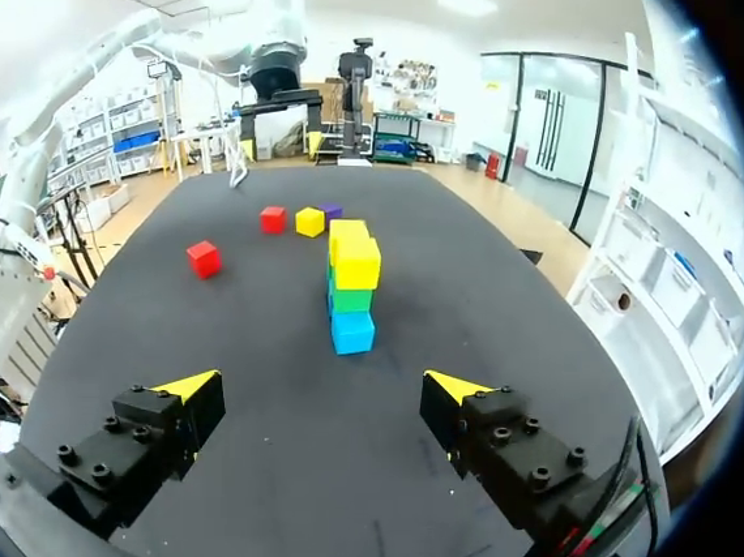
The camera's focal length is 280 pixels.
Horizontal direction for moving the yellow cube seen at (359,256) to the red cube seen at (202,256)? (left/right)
left
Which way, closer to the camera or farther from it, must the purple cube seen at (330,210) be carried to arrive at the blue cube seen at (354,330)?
closer
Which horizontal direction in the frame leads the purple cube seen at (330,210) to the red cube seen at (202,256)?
left
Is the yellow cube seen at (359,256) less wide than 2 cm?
No.
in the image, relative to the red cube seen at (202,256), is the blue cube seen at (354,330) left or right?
right
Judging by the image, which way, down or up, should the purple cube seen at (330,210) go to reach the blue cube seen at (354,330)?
down
